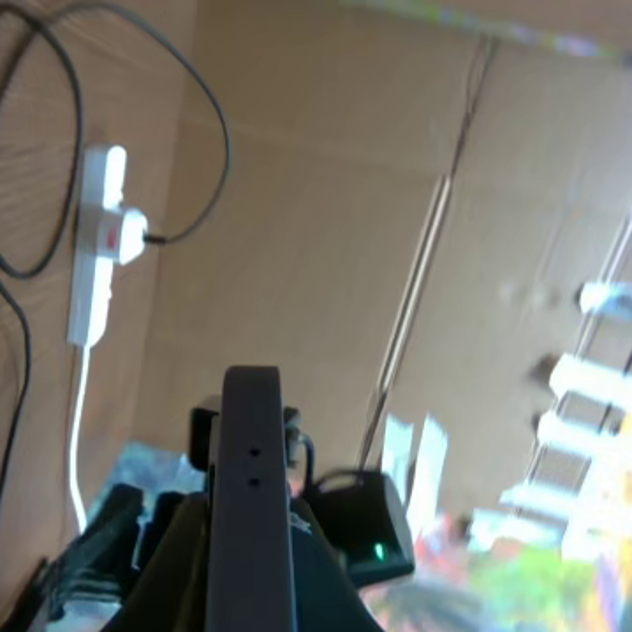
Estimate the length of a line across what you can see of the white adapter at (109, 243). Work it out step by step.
True size ≈ 19.8 cm
Opposite edges: (102, 333), (118, 147)
Size in the image = √((118 − 102)² + (333 − 147)²) = 187 px
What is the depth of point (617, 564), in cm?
108.3
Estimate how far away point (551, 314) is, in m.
0.945
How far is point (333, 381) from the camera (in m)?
1.016
